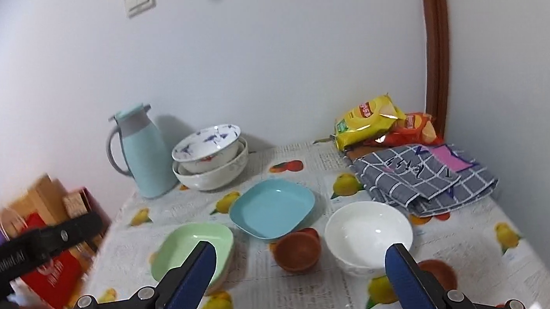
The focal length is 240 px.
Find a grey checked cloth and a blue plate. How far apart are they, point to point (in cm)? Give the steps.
Grey checked cloth: pixel (426, 183), depth ≈ 41.4 cm
Blue plate: pixel (275, 206), depth ≈ 45.7 cm
Gap across the image ≈ 29.3 cm
Depth gap = 45.7 - 41.4 = 4.3 cm
Straight-line distance = √(gap across the image² + depth gap²) = √(29.3² + 4.3²) = 29.6 cm
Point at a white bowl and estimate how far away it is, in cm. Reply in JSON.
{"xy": [359, 234], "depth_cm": 36.9}
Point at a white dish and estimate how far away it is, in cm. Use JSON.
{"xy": [214, 153], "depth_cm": 48.0}
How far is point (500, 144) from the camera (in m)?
0.443
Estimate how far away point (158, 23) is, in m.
0.444
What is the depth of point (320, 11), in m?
0.508
